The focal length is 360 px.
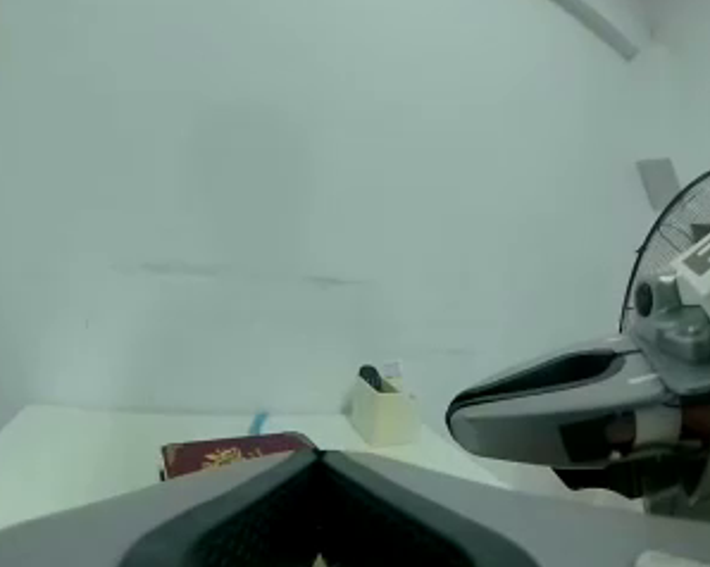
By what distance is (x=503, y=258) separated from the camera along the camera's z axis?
0.913 metres

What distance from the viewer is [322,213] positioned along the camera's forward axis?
2.313 feet

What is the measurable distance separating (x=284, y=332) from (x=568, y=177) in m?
0.960

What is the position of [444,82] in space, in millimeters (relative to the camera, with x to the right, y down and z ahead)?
(226, -490, 810)

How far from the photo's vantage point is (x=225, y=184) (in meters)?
0.624

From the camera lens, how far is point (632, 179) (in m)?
1.204

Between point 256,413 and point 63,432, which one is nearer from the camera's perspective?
point 63,432

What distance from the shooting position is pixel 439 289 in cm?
83.1

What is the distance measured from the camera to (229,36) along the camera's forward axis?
60.1 cm

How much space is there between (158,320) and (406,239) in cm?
53.4

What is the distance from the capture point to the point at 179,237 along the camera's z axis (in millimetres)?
597

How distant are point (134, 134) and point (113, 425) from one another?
52.0cm

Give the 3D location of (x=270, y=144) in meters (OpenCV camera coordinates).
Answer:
(-0.159, -0.271, 0.653)

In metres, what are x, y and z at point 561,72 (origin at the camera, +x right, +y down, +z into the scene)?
(0.682, -0.676, 1.005)

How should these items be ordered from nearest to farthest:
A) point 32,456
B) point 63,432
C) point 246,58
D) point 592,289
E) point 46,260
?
point 32,456
point 63,432
point 46,260
point 246,58
point 592,289

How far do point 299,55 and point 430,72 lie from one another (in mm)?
325

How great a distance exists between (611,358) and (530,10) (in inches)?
50.08

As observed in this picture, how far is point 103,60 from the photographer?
0.508 m

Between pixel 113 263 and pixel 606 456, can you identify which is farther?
pixel 113 263

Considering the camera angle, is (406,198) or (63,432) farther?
(406,198)

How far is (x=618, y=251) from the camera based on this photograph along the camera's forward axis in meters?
1.167

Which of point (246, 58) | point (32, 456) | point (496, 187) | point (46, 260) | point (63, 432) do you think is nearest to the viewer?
point (32, 456)

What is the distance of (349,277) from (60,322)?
561 mm
